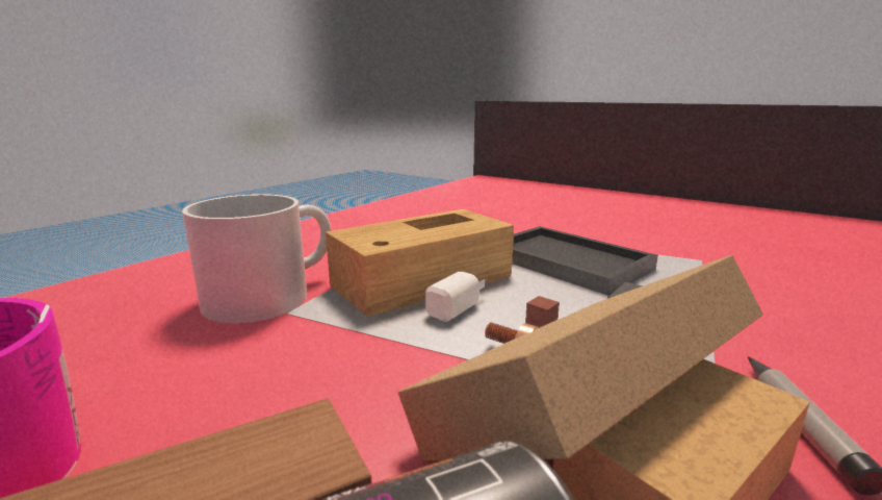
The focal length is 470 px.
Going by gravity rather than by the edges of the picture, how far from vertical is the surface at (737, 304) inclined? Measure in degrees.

36 degrees

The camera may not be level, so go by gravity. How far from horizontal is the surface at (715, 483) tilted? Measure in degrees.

0 degrees

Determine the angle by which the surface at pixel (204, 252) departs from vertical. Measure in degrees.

0 degrees

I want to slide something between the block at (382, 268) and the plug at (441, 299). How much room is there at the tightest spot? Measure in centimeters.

1.0cm

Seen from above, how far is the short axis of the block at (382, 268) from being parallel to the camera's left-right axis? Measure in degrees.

55 degrees

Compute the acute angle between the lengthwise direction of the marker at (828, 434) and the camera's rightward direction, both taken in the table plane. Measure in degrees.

85 degrees

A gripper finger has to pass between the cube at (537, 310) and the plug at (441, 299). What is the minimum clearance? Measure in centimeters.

4.4cm

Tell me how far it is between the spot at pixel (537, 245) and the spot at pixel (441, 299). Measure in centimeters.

20.3cm

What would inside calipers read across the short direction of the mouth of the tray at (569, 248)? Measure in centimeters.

8.0cm

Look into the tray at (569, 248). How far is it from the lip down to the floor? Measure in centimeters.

0.9cm

